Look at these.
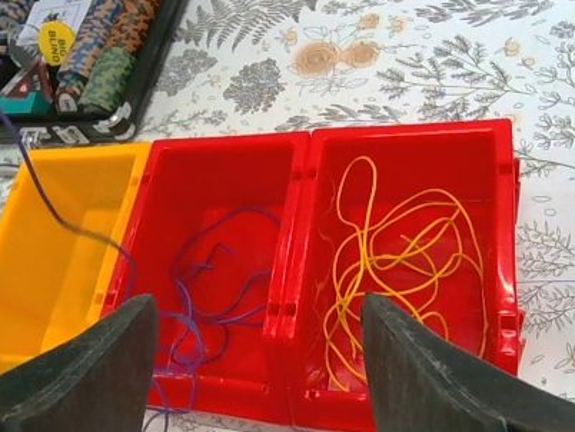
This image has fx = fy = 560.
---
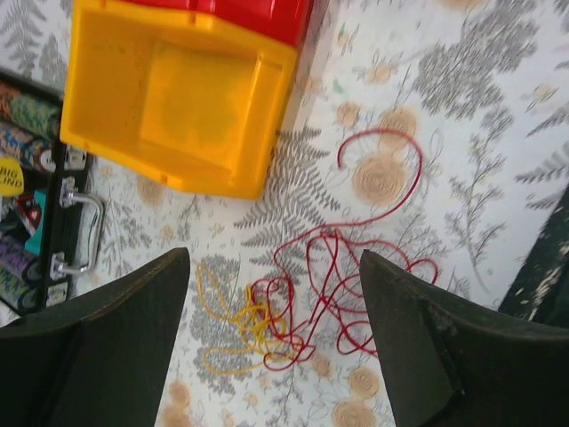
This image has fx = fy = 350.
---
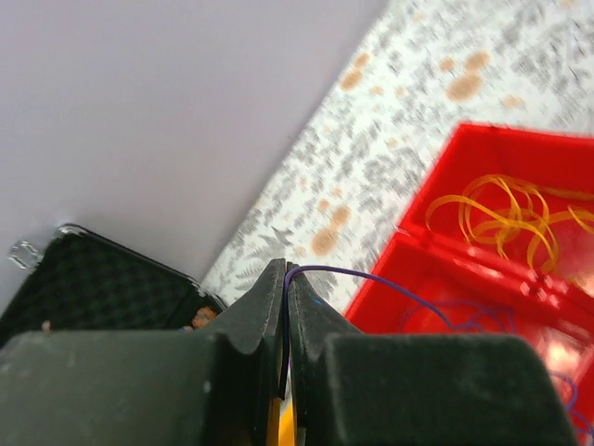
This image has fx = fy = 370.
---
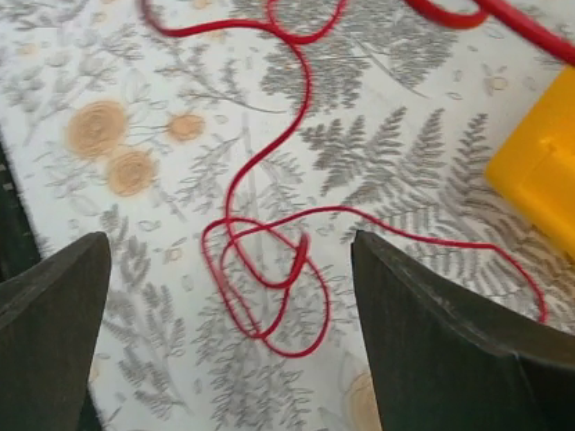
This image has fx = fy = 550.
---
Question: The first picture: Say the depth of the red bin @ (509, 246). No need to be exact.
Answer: 12 inches

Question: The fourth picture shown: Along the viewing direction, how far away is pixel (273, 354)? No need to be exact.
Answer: 9 inches

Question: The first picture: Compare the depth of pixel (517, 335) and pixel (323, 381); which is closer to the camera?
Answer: Pixel (517, 335)

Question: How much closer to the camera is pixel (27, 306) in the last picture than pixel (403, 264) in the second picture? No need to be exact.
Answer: 7 inches

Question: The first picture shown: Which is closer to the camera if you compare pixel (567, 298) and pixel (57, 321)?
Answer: Pixel (567, 298)

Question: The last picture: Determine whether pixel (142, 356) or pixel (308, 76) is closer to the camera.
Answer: Pixel (142, 356)

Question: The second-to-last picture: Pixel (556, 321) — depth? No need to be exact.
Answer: 10 inches

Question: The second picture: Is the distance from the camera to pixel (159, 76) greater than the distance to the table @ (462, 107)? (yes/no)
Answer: Yes

